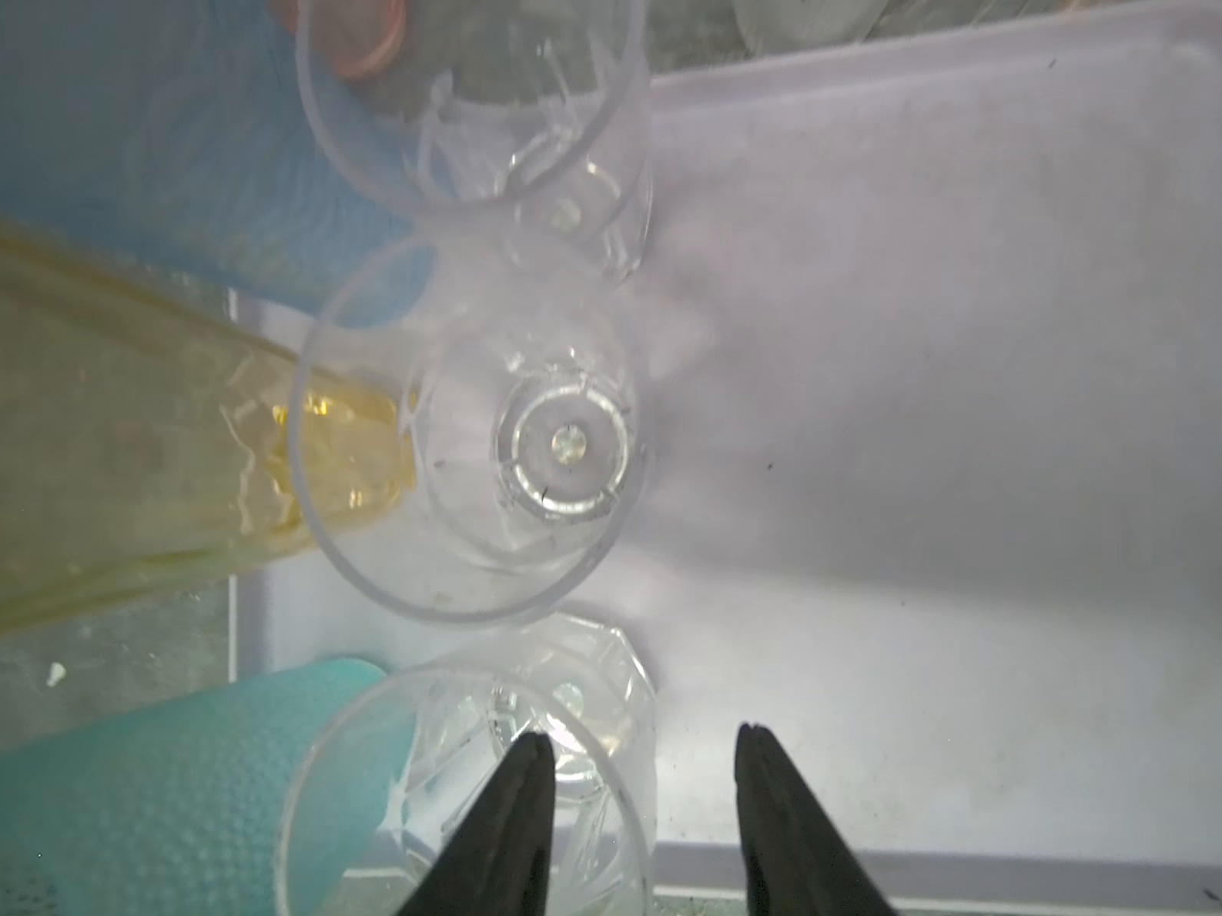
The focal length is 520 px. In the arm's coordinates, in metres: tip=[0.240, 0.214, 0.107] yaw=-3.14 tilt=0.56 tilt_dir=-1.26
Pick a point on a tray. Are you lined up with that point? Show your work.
Tray: at (1040, 479)
Going straight down, the gripper lands at: (684, 622)
Gap right in the image ~ 0.122 m
Gap up in the image ~ 0.049 m
Image right, in the arm's axes = (cos(yaw), sin(yaw)) = (cos(-3.14), sin(-3.14)) = (-1.000, -0.002)
Image up, in the arm's axes = (-sin(yaw), cos(yaw)) = (0.002, -1.000)
Move = gap right * image right + gap up * image up = 0.122 * (-1.000, -0.002) + 0.049 * (0.002, -1.000) = (-0.122, -0.049) m
Target = tip + move = (0.240, 0.214) + (-0.122, -0.049) = (0.118, 0.165) m
Distance to move = sqrt((-0.122)**2 + (-0.049)**2) = 0.131 m
Lined up (within 0.02 m)? 0.131 >= 0.02, so no
